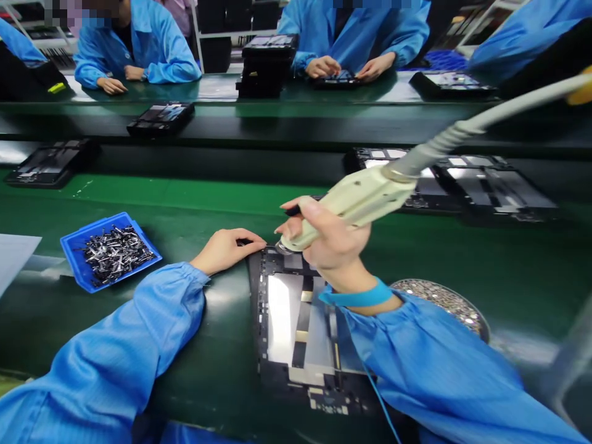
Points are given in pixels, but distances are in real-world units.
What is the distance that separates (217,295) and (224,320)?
4.8 centimetres

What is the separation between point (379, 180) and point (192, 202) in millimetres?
337

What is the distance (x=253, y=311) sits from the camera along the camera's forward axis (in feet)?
0.912

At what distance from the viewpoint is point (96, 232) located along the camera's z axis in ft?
0.814

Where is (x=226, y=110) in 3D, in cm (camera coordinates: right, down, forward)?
(-26.6, -60.6, 75.2)

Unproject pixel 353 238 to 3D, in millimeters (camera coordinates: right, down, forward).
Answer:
(42, 18, 189)

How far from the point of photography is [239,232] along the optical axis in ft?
0.989

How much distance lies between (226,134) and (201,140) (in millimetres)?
115

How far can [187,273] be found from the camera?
228mm

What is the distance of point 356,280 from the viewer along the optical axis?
0.725 ft

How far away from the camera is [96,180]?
1.172ft

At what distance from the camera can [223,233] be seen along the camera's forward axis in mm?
282

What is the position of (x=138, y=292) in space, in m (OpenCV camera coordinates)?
(-0.193, 0.123, 0.198)

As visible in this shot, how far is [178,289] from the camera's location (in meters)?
0.208

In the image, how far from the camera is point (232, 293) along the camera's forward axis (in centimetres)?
30.4
